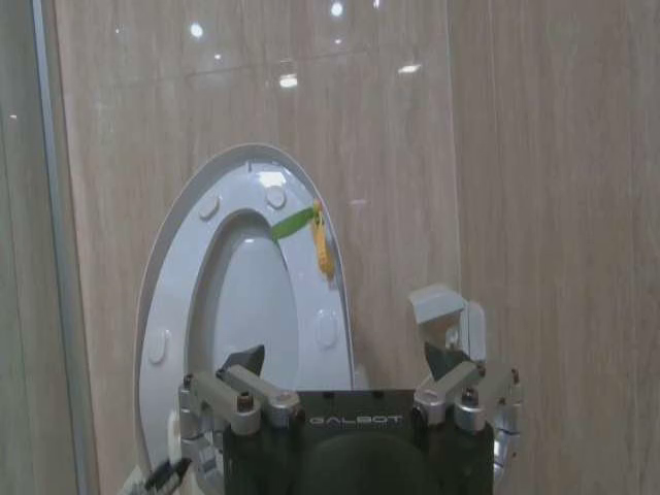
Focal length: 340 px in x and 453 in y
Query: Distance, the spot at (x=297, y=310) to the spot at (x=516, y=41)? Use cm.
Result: about 49.5 centimeters
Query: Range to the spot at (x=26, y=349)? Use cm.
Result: about 84.6 centimeters
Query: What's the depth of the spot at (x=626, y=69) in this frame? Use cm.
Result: about 34.3 centimeters
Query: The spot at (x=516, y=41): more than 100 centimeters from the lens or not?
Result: no
